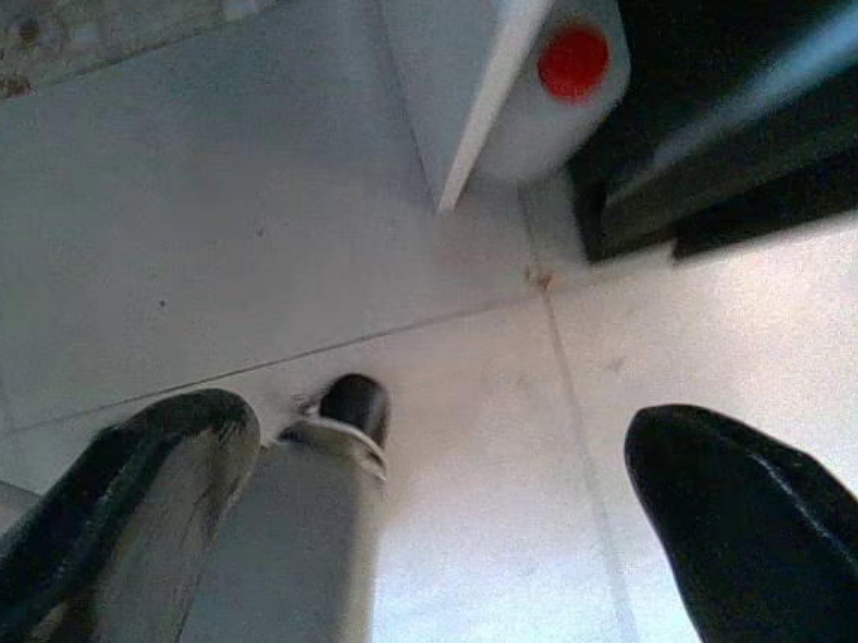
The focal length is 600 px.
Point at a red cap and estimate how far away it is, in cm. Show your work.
Location: (564, 74)
Opposite edges: (543, 49), (602, 75)
Apparent span = √((602 - 543)² + (75 - 49)²) = 64 px
Real span ≈ 4.5 cm
Distance = focal length × real span / apparent span = 600 × 4.5 / 64 = 42.2 cm
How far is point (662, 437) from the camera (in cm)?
9.5
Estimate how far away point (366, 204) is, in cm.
63.7
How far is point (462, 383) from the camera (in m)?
0.65
